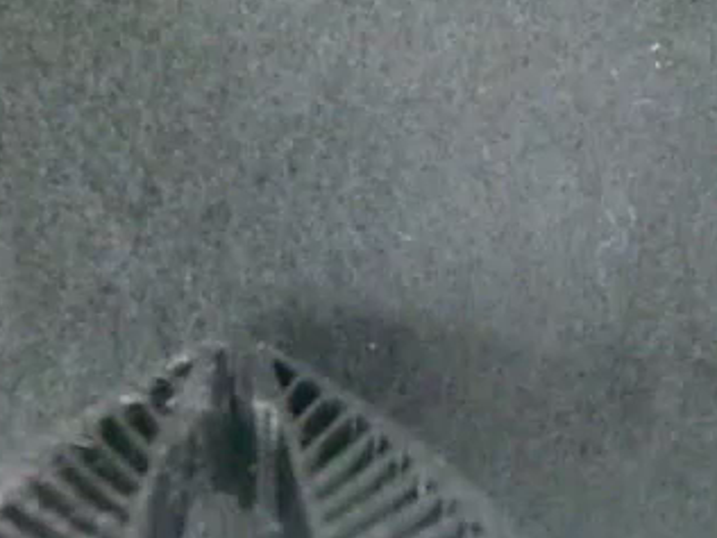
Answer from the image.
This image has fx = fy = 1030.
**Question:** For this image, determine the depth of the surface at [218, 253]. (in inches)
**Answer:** 6.4in from the camera.

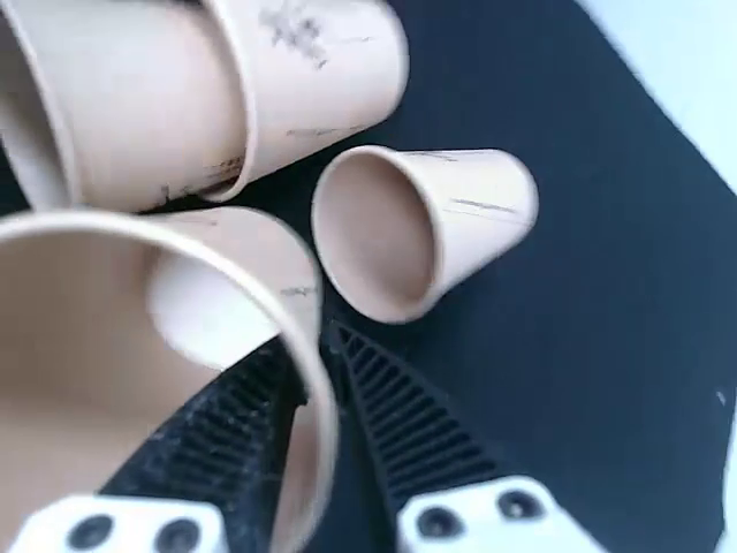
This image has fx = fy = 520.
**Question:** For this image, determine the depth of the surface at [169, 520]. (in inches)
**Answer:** 2.9in from the camera.

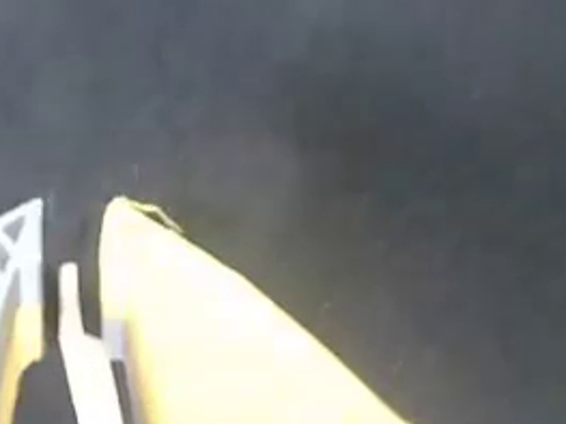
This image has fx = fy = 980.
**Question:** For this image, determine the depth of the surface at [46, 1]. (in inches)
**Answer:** 7.7in from the camera.

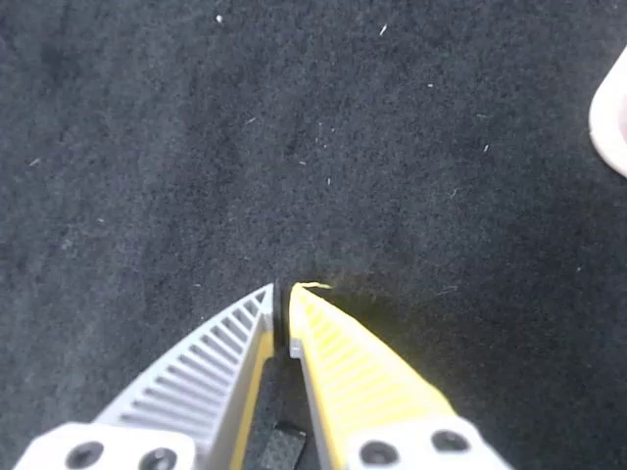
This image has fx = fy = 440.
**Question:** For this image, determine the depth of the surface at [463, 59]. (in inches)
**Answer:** 5.6in from the camera.

